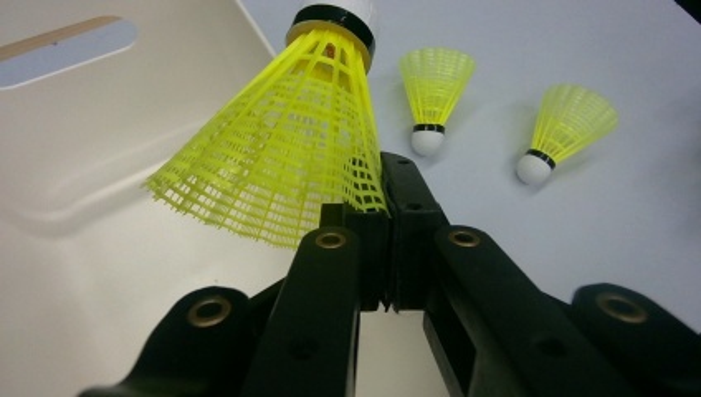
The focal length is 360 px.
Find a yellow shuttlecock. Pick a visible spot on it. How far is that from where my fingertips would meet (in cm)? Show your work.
Where the fingertips would meet: pixel (366, 183), depth ≈ 10.8 cm
Yellow shuttlecock: pixel (437, 68), depth ≈ 28.5 cm
Forward = object depth - fingertip depth = 28.5 - 10.8 = 17.7 cm
Right of the fingertips ≈ 6.4 cm
Down from the fingertips ≈ -9.9 cm
Total distance = sqrt(forward^2 + right^2 + down^2) = sqrt(17.7^2 + 6.4^2 + (-9.9)^2) = 21.3 cm
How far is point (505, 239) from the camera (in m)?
0.302
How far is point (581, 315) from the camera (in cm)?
6.1
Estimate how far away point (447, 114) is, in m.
0.300
